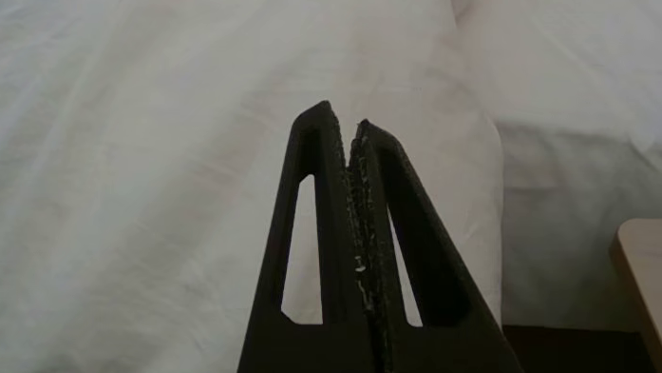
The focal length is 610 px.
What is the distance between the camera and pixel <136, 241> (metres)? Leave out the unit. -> 0.336
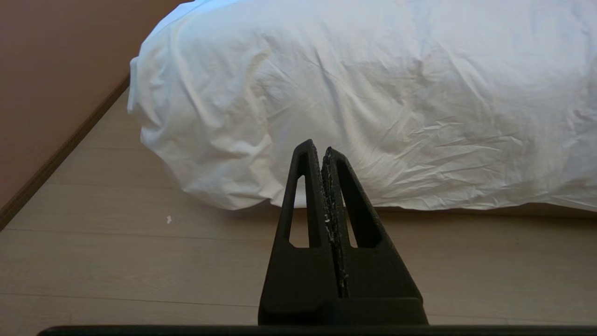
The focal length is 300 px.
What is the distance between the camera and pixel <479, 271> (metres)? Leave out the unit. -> 0.857
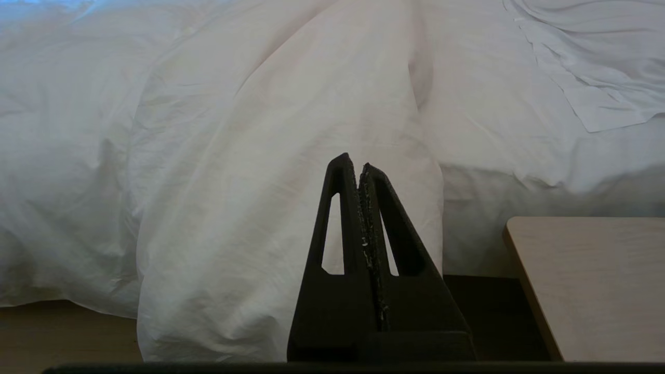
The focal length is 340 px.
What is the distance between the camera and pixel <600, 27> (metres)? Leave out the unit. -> 0.535
